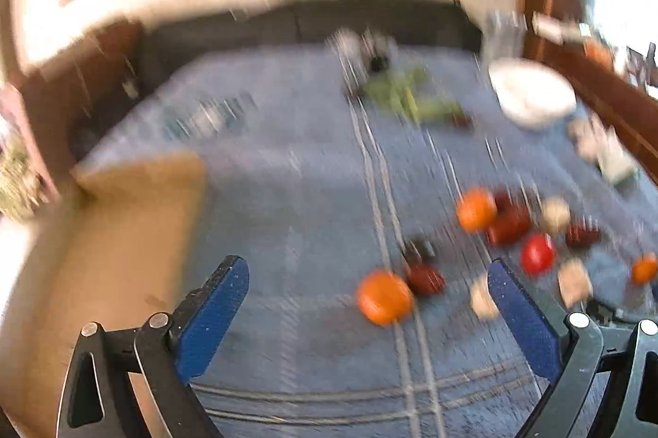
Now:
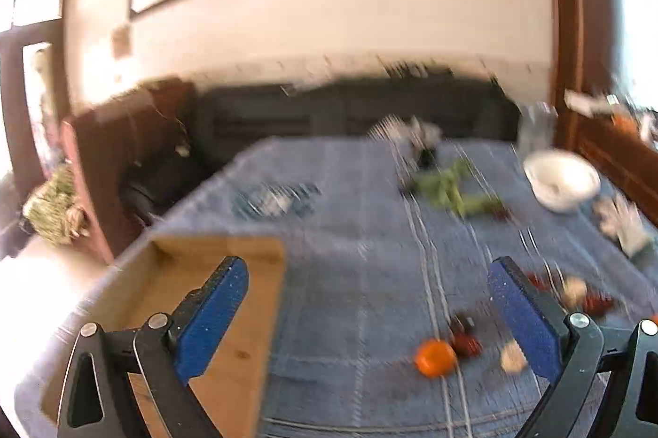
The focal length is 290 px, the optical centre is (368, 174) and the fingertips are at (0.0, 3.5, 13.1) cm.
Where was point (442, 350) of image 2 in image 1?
[395, 288]
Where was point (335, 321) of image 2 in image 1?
[260, 251]
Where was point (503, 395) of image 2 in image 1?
[476, 347]
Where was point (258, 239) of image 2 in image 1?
[180, 160]
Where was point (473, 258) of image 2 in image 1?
[431, 170]
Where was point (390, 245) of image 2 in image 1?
[331, 156]
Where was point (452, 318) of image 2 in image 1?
[406, 243]
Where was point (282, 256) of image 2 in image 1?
[203, 177]
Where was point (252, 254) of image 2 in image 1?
[172, 177]
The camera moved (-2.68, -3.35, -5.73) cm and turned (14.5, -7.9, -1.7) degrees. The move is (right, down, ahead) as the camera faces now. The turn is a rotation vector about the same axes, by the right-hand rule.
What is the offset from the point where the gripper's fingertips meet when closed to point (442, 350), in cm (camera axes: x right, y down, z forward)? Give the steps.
In image 1: (395, 288)
Lens distortion: too large to triangulate
Depth: about 20.0 cm
Right of the camera: about 6.1 cm
Down from the camera: about 14.5 cm
From the fingertips = (right, down, depth) - fingertips = (6.1, 14.5, 20.0) - (0.0, 3.5, 13.1) = (6.1, 11.0, 6.9) cm
Between the fingers? no
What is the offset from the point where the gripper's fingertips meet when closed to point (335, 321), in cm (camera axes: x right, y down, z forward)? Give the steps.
In image 1: (260, 251)
Lens distortion: too large to triangulate
Depth: about 25.9 cm
Right of the camera: about -3.3 cm
Down from the camera: about 14.6 cm
From the fingertips = (right, down, depth) - fingertips = (-3.3, 14.6, 25.9) - (0.0, 3.5, 13.1) = (-3.3, 11.1, 12.8) cm
Between the fingers? no
